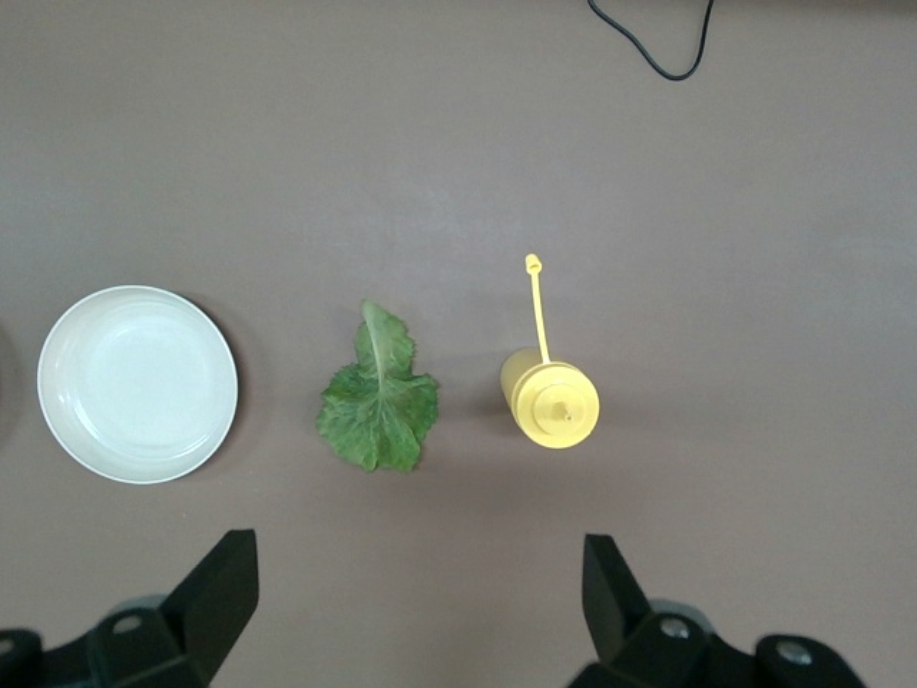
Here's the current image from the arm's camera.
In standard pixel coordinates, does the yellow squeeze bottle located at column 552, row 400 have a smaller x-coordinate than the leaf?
no
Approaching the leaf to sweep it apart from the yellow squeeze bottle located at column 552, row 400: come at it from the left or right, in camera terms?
right
